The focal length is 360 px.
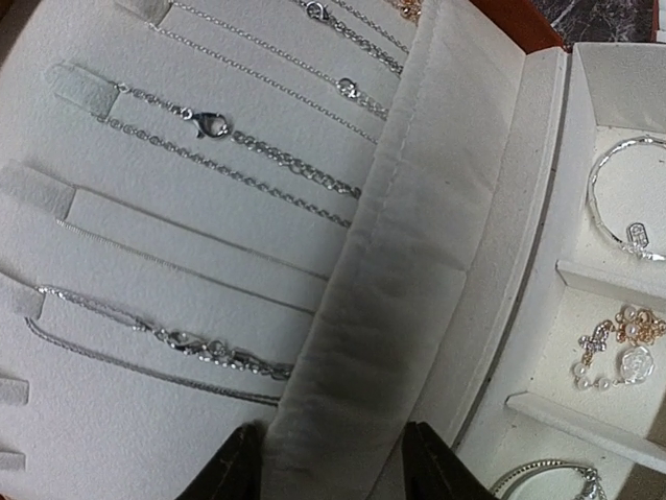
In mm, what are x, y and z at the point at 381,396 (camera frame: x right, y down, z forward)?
(15, 46, 106)

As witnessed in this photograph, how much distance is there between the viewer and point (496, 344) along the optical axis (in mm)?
104

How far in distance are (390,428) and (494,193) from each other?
0.089 m

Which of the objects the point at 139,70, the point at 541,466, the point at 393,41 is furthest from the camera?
the point at 541,466

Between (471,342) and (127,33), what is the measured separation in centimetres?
13.1

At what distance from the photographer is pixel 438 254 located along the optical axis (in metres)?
0.108

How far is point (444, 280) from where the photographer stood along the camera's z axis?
111 mm

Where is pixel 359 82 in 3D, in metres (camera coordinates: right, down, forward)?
(0.008, -0.046, 0.092)

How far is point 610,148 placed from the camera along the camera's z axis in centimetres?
13.3

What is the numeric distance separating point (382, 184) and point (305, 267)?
0.031 m

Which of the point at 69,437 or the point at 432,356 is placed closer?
the point at 69,437

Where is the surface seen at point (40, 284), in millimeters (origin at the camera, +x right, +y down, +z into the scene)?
(-67, 8, 63)

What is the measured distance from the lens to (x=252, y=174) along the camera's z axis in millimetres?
83

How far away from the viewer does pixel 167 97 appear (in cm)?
7.1

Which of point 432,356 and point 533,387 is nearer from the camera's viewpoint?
point 432,356

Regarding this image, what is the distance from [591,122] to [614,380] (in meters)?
0.115

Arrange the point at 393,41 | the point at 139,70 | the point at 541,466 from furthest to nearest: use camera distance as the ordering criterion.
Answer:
1. the point at 541,466
2. the point at 393,41
3. the point at 139,70

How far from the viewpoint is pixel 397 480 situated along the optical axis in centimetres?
10.6

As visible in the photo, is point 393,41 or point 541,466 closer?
point 393,41

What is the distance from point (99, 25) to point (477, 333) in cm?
13.8

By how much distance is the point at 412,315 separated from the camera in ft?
0.351

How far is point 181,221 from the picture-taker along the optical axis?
0.077 meters

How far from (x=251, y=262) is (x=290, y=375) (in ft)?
0.108
